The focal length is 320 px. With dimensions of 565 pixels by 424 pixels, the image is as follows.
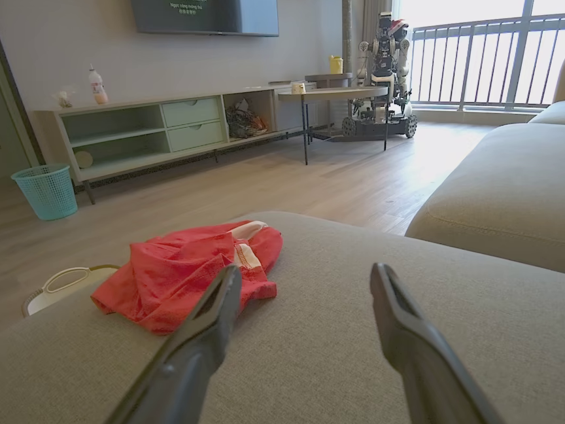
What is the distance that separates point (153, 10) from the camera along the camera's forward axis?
87.78 inches

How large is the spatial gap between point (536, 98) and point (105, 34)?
3.770m

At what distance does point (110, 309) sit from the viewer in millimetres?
343

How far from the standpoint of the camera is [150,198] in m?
1.947

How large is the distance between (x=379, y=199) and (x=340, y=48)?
2670mm

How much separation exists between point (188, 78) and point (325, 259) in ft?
8.287

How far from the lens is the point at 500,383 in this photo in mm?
203

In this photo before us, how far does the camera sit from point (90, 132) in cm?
196.5

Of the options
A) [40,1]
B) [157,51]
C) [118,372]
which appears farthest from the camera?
[157,51]

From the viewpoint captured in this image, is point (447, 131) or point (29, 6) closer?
point (29, 6)

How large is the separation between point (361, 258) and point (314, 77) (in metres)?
3.013

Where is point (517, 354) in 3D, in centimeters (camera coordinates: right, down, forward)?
(18.0, 10.8, 22.4)

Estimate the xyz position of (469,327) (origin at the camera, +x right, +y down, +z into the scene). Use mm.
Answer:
(159, 98, 256)

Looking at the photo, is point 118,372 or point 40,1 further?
point 40,1

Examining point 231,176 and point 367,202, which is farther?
point 231,176

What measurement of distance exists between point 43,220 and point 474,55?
4.085 metres

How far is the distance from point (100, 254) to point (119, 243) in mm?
95

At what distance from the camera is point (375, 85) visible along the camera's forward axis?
9.452 ft

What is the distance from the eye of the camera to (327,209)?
1.564 meters

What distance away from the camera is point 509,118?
321.7 cm

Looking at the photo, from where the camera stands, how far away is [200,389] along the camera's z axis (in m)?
0.072

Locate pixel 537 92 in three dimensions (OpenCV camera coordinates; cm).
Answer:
(253.7, -119.3, 315.0)

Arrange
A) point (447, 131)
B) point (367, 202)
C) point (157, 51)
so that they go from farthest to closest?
point (447, 131)
point (157, 51)
point (367, 202)
